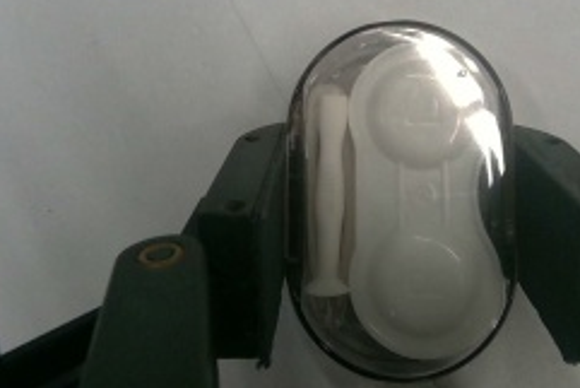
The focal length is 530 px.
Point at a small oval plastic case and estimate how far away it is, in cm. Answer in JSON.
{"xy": [400, 268], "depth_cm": 7.9}
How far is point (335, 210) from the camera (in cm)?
8.0
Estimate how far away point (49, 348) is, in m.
0.062
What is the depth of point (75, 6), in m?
0.118
